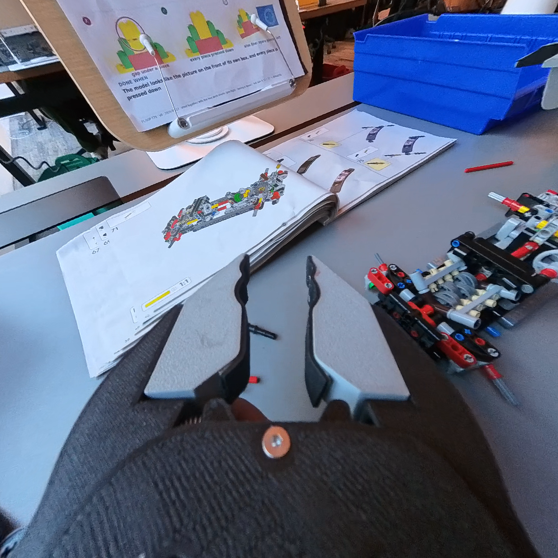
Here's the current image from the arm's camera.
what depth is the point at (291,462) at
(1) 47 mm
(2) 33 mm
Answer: 1
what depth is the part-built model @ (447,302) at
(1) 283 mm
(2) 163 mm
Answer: 2
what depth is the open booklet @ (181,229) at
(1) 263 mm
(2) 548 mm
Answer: 1
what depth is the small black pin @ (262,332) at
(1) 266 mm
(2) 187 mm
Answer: 2
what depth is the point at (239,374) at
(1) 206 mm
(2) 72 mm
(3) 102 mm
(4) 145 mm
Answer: 2
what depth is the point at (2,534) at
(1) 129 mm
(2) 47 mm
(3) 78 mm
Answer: 1
